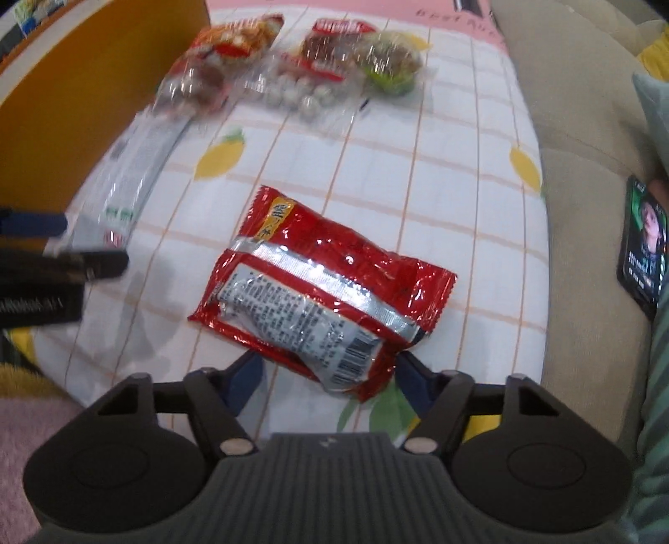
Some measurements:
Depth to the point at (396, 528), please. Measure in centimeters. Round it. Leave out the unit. 4
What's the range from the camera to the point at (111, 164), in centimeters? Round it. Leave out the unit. 20
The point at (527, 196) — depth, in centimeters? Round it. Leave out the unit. 19
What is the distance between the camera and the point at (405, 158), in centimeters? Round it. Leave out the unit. 20
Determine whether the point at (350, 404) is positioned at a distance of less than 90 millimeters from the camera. No
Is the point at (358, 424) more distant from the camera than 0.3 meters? No
